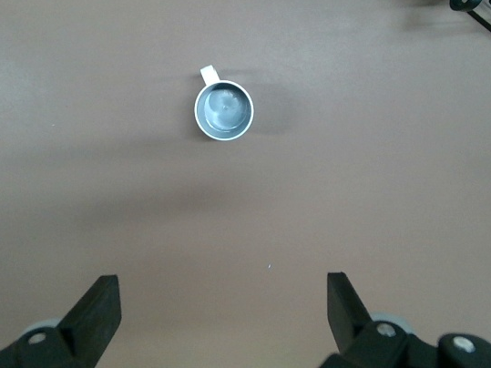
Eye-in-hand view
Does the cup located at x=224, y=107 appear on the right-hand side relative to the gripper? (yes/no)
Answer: no
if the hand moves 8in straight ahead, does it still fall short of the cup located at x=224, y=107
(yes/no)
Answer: yes
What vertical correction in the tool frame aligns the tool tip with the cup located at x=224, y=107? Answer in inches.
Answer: up: 3.2in
